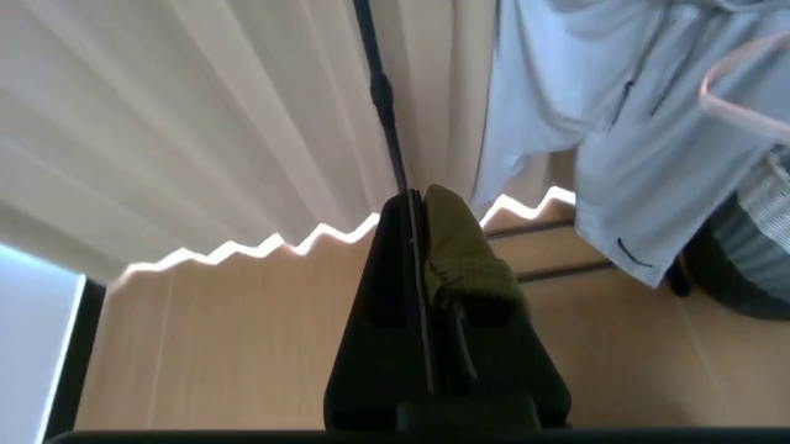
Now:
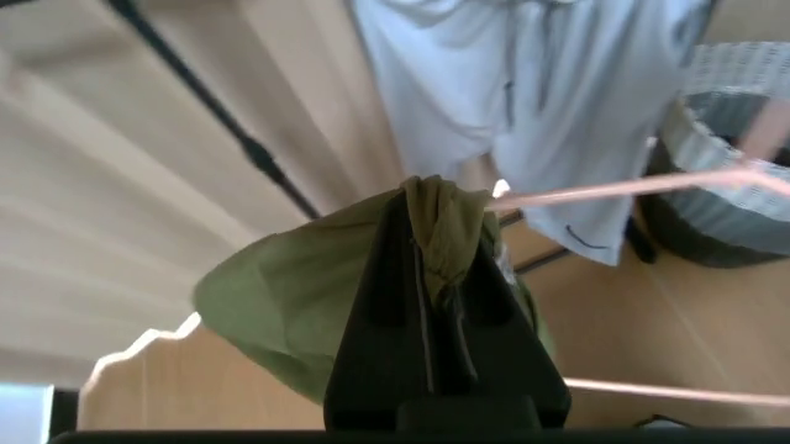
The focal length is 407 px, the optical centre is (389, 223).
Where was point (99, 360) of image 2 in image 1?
[130, 265]
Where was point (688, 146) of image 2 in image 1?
[760, 190]
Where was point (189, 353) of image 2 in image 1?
[217, 280]
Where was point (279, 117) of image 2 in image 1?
[387, 68]
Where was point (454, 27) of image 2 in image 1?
[595, 17]
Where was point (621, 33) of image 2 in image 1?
[770, 53]
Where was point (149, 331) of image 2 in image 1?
[182, 250]
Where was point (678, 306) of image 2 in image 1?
[700, 343]
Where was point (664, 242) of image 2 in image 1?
[700, 281]
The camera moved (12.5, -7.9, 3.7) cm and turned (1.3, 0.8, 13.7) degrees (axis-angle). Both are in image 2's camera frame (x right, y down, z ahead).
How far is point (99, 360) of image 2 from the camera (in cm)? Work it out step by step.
Match in image 1: (130, 265)
Lens distortion: small
Corrected for the turn = (130, 265) rotated by (-1.3, -0.8, -13.7) degrees = (140, 336)
Shift in x = 140 − 99 = 41 px
Pixels from centre = 140 − 389 = -249 px
Depth = (focal length × move right − pixels from centre × move ahead) / shift = (407 × 12.5 − (-249) × 3.7) / 41 = (5087.5 − (-921.3)) / 41 = 6008.8 / 41 = 146.6 cm
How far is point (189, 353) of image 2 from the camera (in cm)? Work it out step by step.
Match in image 1: (217, 280)
Lens distortion: small
Corrected for the turn = (217, 280) rotated by (-1.3, -0.8, -13.7) degrees = (229, 330)
Shift in x = 229 − 189 = 40 px
Pixels from centre = 229 − 389 = -160 px
Depth = (focal length × move right − pixels from centre × move ahead) / shift = (407 × 12.5 − (-160) × 3.7) / 40 = (5087.5 − (-592)) / 40 = 5679.5 / 40 = 142.0 cm
